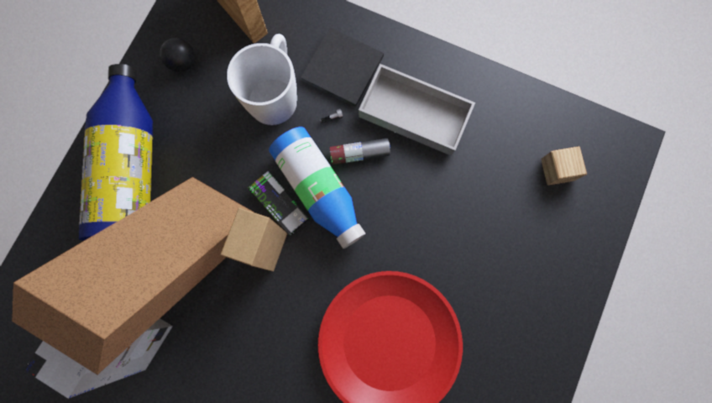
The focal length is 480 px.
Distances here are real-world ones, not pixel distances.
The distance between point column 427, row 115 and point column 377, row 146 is 3.1 inches.
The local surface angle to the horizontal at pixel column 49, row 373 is 0 deg.
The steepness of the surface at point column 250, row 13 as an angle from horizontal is 90 deg.
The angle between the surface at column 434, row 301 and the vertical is 57 deg.
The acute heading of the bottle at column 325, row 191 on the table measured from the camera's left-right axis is 56 deg.
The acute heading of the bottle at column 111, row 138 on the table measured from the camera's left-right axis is 87 deg.
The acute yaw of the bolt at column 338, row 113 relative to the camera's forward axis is 67 deg.
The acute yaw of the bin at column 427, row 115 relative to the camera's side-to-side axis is 24 deg.
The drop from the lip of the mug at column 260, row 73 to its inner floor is 2.9 inches.
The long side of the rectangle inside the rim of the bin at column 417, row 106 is 4.6 inches.
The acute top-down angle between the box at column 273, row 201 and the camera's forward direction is 42 deg.
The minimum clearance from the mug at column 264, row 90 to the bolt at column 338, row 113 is 1.3 inches.
